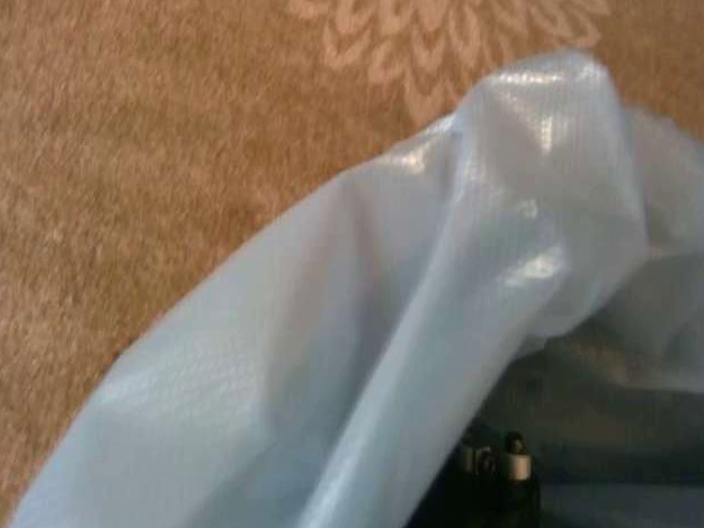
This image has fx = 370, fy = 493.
The actual distance between the spot at pixel (21, 309) and the spot at pixel (239, 105) is close to 21.6cm.
The spot at pixel (21, 309) is at a depth of 29.3cm.
Looking through the camera, the spot at pixel (82, 284) is about 30.3cm away.
